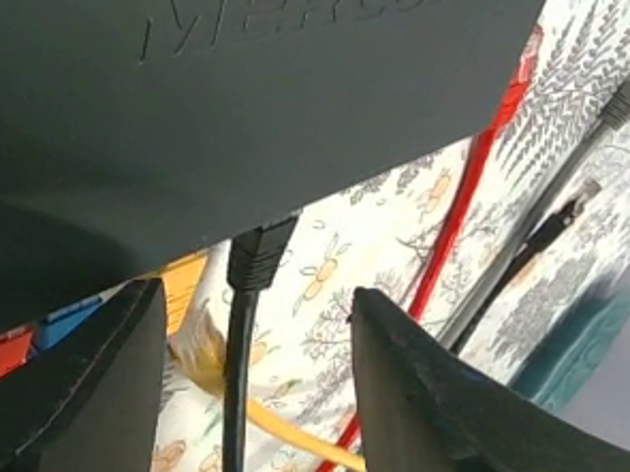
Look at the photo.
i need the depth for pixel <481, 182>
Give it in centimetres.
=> Roughly 33.8 centimetres.
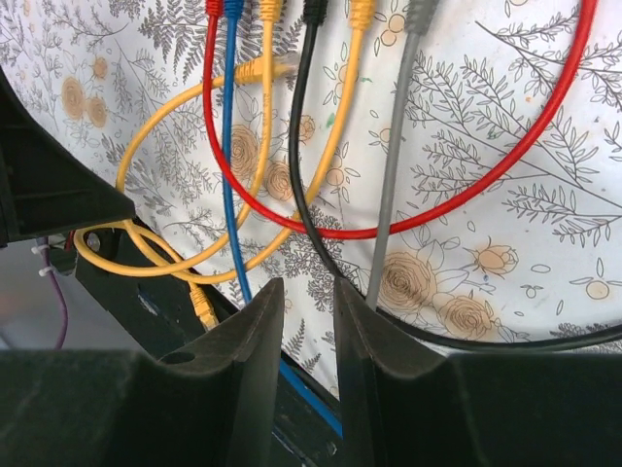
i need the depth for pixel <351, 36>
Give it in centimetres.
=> Roughly 21.7 centimetres.
